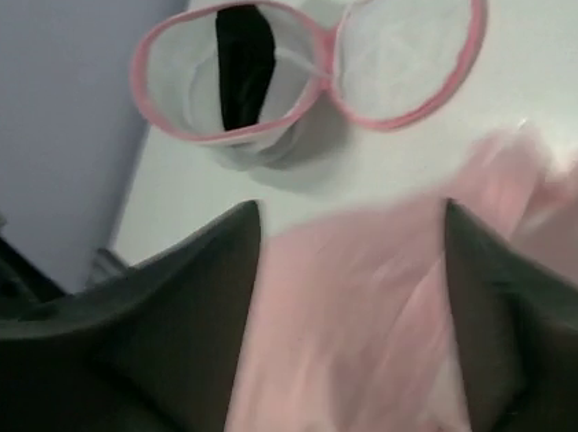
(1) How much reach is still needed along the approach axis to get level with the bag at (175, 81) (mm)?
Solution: To be level with the bag at (175, 81), the gripper must still advance 289 mm.
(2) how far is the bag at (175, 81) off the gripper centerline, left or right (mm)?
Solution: In the left-right direction, the bag at (175, 81) is displaced from the claw by 180 mm left.
